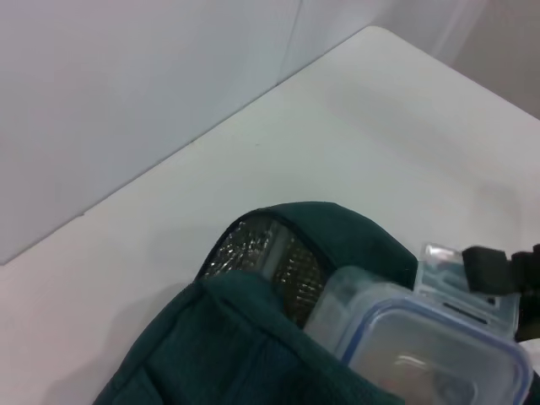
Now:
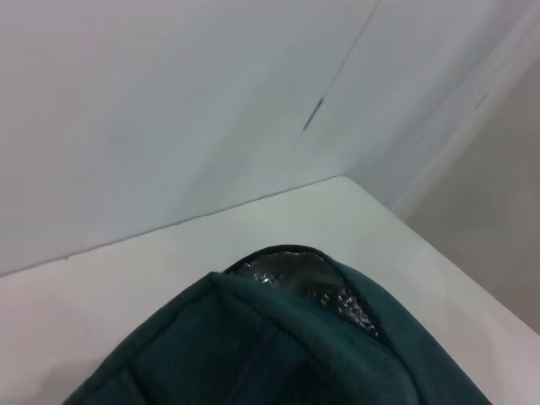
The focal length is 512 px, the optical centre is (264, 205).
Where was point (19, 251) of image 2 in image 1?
[29, 227]
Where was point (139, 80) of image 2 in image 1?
[69, 43]
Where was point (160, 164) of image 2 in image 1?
[139, 105]
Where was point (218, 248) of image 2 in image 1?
[233, 160]
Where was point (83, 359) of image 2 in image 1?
[116, 312]
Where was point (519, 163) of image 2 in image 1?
out of view
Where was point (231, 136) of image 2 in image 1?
[210, 47]
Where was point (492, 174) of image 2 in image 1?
out of view
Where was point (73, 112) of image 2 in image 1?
[11, 102]
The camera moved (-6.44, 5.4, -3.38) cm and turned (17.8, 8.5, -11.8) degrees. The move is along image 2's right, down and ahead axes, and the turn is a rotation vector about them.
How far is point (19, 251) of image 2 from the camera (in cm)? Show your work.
In image 1: (29, 227)
Lens distortion: small
Corrected for the turn = (29, 227) rotated by (-17.8, -8.5, 11.8) degrees = (-103, 336)
Disparity in x = -103 - 19 = -122 px
Pixels from centre = -103 - 264 = -367 px
Depth = (focal length * move right - pixels from centre * move ahead) / disparity = (512 * (-6.44) - (-367) * (-3.38)) / (-122) = (-3297.28 - 1240.46) / (-122) = -4537.74 / (-122) = 37.2 cm
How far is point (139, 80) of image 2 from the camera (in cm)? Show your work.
In image 1: (69, 43)
Lens distortion: small
Corrected for the turn = (69, 43) rotated by (-17.8, -8.5, 11.8) degrees = (14, 158)
Disparity in x = 14 - 139 = -125 px
Pixels from centre = 14 - 264 = -250 px
Depth = (focal length * move right - pixels from centre * move ahead) / disparity = (512 * (-6.44) - (-250) * (-3.38)) / (-125) = (-3297.28 - 845) / (-125) = -4142.28 / (-125) = 33.1 cm
